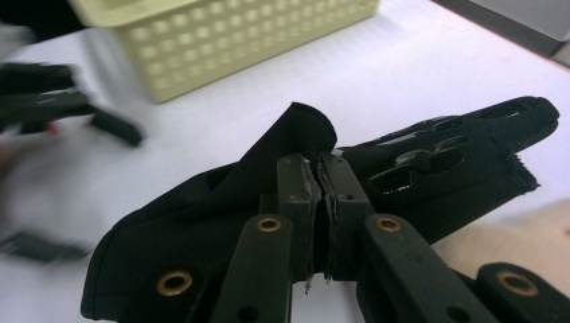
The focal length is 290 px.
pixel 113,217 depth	20 centimeters
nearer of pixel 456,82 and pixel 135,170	pixel 135,170
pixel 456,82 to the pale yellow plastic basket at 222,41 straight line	22 centimeters
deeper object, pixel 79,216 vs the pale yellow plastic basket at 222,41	the pale yellow plastic basket at 222,41
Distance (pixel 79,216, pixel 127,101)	11 centimeters
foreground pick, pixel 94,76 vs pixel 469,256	pixel 469,256
